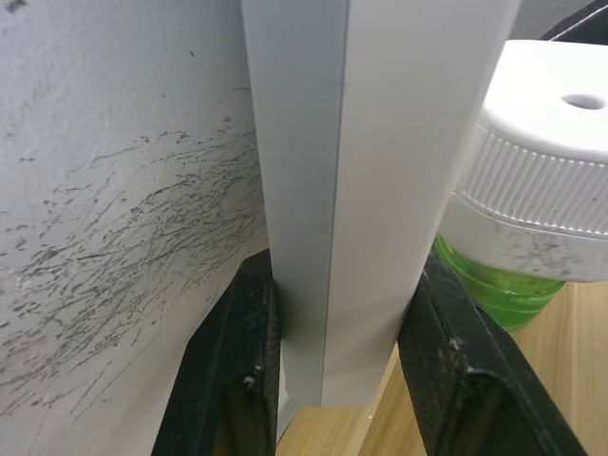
For this image, determine the depth of the surface at column 380, row 367. Tell me briefly. Approximately 8.9 cm.
I want to know how far the surface at column 117, row 61 is from the camera. Tell me briefly. Close to 6.2 cm.
I'm wondering how far the surface at column 410, row 262 is from the surface at column 252, row 305. Tell me briefly. Best guess: 2.9 cm.
How far into the scene is the surface at column 252, row 305, counting from the camera? Answer in a sentence. It's about 6.7 cm away.
How far is the surface at column 28, row 370 from where the picture was taken? Answer in a sentence. I'd estimate 7.0 cm.
Can you measure the surface at column 380, row 367 to the surface at column 117, row 61? Tell me briefly. Roughly 8.3 cm.
Find the depth of the surface at column 410, row 262. Tell me briefly. About 6.5 cm from the camera.
